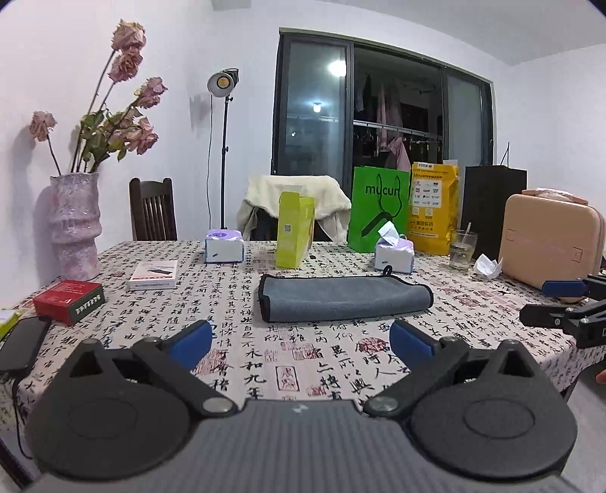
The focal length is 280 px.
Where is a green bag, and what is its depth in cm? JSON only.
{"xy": [379, 197], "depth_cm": 84.4}
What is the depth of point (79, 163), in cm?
43.5
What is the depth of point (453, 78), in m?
2.229
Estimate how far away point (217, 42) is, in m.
1.792
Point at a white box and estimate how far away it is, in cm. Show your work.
Location: (224, 245)
Edge pixels: (205, 246), (244, 246)
Apparent size = 244 - 205 = 39 px
Physical size ~ 10.0 cm
Depth = focal length * physical size / apparent size = 280 * 10.0 / 39 = 71.8 cm
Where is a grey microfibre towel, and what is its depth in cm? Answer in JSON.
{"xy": [356, 297], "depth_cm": 45.6}
